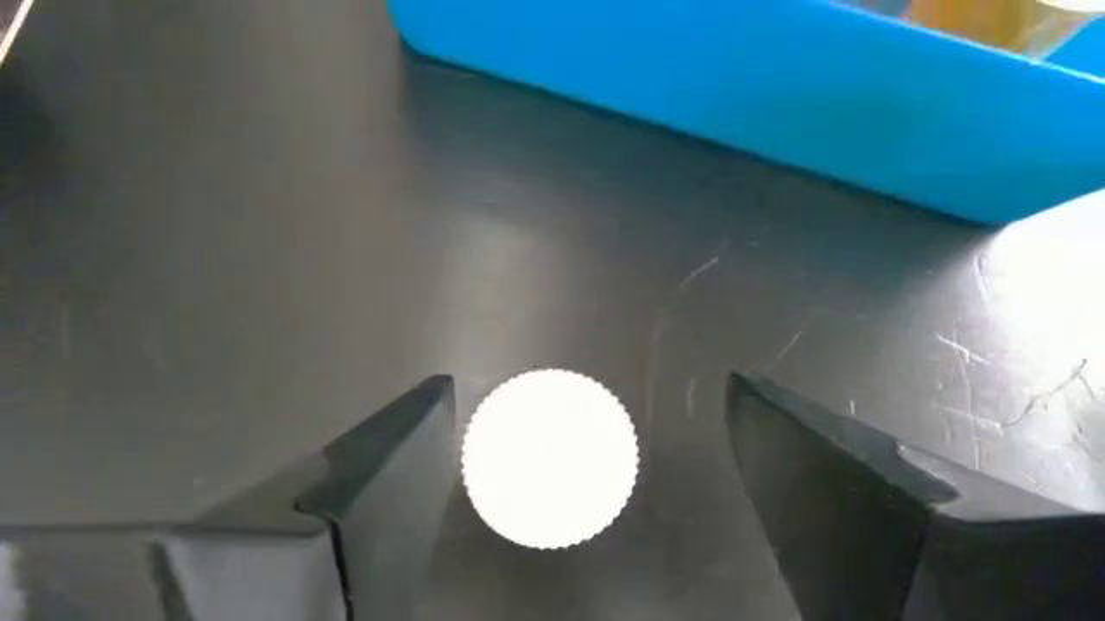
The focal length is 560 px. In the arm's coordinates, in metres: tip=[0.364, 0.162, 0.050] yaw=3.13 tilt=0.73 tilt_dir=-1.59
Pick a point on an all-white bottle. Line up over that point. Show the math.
All-white bottle: at (551, 457)
Going straight down, the gripper lands at: (604, 401)
Gap right in the image ≈ -0.010 m
Gap up in the image ≈ -0.011 m
Image right, in the arm's axes = (cos(yaw), sin(yaw)) = (cos(3.13), sin(3.13)) = (-1.000, 0.012)
Image up, in the arm's axes = (-sin(yaw), cos(yaw)) = (-0.012, -1.000)
Move = gap right × image right + gap up × image up = -0.010 × (-1.000, 0.012) + (-0.011) × (-0.012, -1.000) = (0.010, 0.011) m
Target = tip + move = (0.364, 0.162) + (0.010, 0.011) = (0.374, 0.173) m
Distance to move = √(0.010² + 0.011²) = 0.015 m
Lined up already (within 0.02 m)? 0.015 < 0.02, so yes
